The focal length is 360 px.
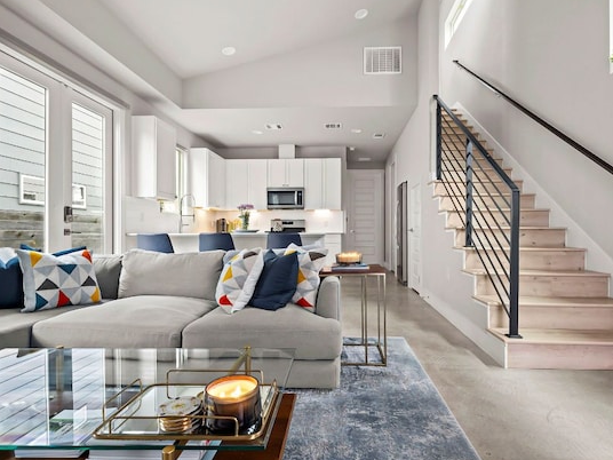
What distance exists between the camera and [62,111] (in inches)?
146

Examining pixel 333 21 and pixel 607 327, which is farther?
pixel 333 21

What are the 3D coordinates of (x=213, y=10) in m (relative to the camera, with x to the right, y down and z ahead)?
(-1.03, -2.45, 4.16)

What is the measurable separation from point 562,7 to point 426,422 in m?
3.90

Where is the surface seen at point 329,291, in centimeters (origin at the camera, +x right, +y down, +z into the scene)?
(15, 39, 231)

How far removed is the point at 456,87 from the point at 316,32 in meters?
2.48

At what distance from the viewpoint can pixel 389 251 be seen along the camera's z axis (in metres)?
8.75

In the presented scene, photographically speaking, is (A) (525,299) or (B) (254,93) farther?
(B) (254,93)

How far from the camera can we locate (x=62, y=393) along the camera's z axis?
119 cm

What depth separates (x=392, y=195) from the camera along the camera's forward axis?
26.4 ft

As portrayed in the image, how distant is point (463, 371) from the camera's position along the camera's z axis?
2.34 meters

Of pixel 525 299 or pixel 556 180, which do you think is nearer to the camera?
pixel 525 299

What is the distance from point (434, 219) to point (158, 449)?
13.4 feet

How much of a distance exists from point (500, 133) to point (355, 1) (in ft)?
8.20

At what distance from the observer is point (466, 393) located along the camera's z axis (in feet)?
6.62

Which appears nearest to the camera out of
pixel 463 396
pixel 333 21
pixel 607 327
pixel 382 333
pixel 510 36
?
pixel 463 396

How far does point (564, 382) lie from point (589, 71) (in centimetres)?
259

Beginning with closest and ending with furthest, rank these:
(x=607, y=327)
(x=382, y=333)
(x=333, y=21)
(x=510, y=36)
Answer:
(x=607, y=327)
(x=382, y=333)
(x=510, y=36)
(x=333, y=21)

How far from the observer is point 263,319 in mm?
2102

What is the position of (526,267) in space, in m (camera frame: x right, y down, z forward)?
(2.00, 0.34, 3.17)

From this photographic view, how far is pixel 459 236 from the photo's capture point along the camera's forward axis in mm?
3472

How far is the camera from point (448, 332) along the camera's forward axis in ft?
10.7

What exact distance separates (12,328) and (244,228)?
12.0ft
